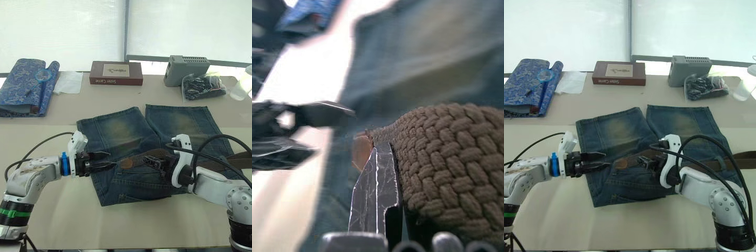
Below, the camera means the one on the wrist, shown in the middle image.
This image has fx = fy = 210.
Tell me the distance from the viewpoint to the braid seen at x=466, y=168. Give it in cm.
Answer:
~5.8 cm
Tell me the distance from the viewpoint to the spot at x=273, y=168. Give it in cm.
Answer:
~16.8 cm
Tell me the distance from the viewpoint to the spot at x=274, y=204. Give it in cm.
Answer:
~27.7 cm
Tell me the distance from the viewpoint to the spot at x=273, y=102. Give it in cm.
Answer:
~20.5 cm
Tell me the distance from the viewpoint to the spot at x=328, y=111. Give it in cm.
Answer:
~19.7 cm
Tell me the distance from the viewpoint to the spot at x=360, y=214. Give it in cm.
Answer:
~6.0 cm
Which of the spot at x=317, y=11 and the spot at x=456, y=107 is the camera farther from?
Answer:
The spot at x=317, y=11
